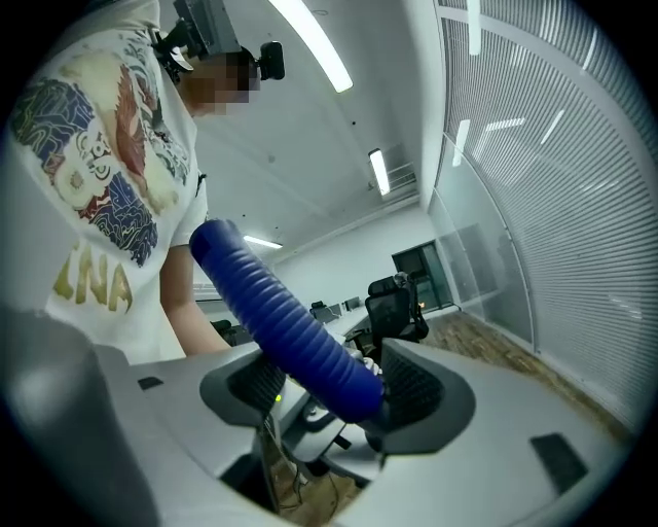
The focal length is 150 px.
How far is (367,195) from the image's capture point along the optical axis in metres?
4.184

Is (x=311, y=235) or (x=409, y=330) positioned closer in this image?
(x=409, y=330)

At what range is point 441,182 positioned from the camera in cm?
205.0

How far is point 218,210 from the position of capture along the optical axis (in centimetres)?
309.2

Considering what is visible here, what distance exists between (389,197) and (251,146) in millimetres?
3393

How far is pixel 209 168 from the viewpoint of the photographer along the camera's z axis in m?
2.121

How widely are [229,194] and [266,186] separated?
32.65 inches

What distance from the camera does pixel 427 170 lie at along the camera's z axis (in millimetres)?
2318

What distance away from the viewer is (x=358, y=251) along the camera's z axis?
4486 millimetres

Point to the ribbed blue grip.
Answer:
(277, 308)

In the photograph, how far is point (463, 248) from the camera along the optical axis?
7.140ft

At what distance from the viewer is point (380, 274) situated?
419.5 cm

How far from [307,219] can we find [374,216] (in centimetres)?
197.1

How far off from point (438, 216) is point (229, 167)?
13.992 ft

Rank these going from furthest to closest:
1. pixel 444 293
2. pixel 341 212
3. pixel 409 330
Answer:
1. pixel 341 212
2. pixel 444 293
3. pixel 409 330

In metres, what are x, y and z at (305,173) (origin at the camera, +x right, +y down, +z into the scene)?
(-0.574, -1.939, 3.057)

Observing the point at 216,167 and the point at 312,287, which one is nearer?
the point at 216,167

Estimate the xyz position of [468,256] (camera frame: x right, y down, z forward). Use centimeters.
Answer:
(224.3, -10.3, 207.7)
